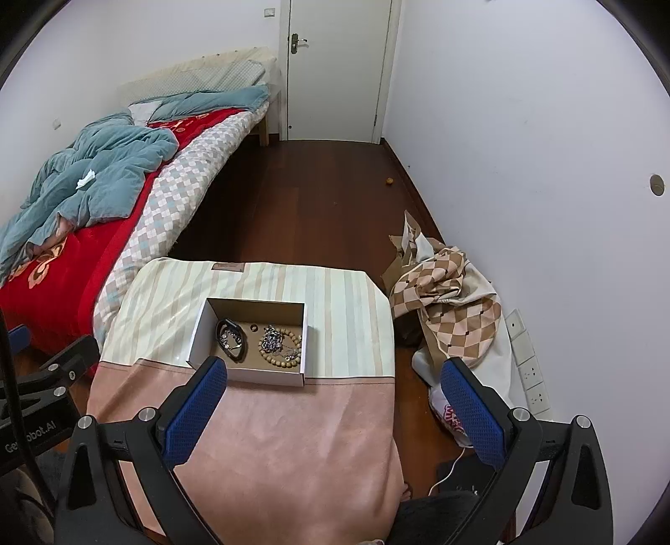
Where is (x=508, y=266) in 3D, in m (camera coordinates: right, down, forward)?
(0.602, -0.063, 0.738)

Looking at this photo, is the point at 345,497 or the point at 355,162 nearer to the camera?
the point at 345,497

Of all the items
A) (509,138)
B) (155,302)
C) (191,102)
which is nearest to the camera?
(155,302)

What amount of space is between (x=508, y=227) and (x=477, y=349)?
42.9cm

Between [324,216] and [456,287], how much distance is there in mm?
870

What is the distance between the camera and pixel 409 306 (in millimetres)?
735

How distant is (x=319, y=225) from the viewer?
133.3 centimetres

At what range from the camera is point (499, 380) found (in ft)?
2.11

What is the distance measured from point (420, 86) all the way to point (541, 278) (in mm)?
1393

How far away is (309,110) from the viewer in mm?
1881

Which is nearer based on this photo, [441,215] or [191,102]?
[441,215]

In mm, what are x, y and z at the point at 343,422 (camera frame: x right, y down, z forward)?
(16, 213, 362)

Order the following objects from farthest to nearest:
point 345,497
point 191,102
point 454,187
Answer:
point 191,102, point 454,187, point 345,497

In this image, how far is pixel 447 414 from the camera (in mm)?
642

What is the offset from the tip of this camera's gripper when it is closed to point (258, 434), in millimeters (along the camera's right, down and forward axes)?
(-115, 193, 207)

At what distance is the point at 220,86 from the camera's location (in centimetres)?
145.9

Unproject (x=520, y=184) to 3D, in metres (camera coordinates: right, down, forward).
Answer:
(0.612, -0.327, 0.631)

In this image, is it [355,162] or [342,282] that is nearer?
[342,282]

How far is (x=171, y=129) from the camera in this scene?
44.70 inches

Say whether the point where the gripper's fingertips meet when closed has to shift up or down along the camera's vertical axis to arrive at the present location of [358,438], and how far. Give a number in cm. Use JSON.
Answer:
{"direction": "down", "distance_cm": 19.9}

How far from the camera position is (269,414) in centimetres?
36.0

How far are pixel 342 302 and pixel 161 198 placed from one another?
66.0 cm

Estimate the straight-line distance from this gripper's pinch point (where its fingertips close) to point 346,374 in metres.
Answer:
0.31

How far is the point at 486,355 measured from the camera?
2.339 ft

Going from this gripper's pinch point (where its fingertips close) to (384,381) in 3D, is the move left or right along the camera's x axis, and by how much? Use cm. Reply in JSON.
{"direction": "right", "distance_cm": 8.5}

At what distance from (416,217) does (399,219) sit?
0.12 m

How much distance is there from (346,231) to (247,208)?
594mm
